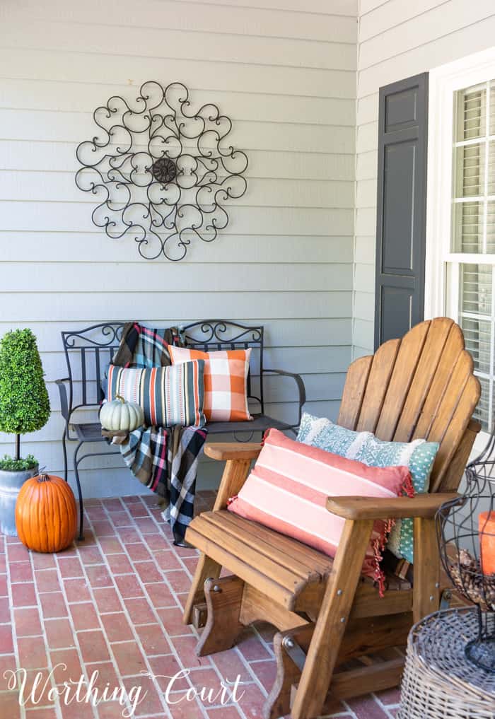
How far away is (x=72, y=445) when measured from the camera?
4664 millimetres

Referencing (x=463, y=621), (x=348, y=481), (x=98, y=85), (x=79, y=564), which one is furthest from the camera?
(x=98, y=85)

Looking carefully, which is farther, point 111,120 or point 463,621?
point 111,120

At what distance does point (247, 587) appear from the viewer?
115 inches

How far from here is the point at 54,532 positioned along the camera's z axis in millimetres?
3832

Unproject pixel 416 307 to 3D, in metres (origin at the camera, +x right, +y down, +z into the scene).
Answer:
(0.84, -0.26, 4.26)

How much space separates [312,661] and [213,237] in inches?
112

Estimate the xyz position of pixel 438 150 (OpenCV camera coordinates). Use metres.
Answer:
(0.92, -1.00, 4.08)

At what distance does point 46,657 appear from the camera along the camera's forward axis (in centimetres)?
289

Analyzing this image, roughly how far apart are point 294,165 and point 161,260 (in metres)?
0.95

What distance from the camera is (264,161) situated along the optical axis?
4.83m

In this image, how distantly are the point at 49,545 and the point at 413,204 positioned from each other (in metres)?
2.40

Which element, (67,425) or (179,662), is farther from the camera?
(67,425)

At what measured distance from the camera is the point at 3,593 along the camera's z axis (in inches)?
135

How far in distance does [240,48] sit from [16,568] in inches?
117

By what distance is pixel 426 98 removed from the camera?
4.11m

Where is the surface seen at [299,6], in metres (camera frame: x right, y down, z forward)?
(0.29, -1.98, 4.79)

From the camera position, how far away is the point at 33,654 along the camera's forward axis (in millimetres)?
2904

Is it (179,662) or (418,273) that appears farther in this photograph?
(418,273)

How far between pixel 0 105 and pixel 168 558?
2.44m

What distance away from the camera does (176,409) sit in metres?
4.32

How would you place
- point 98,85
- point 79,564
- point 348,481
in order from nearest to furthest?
point 348,481, point 79,564, point 98,85

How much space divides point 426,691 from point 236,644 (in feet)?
3.50
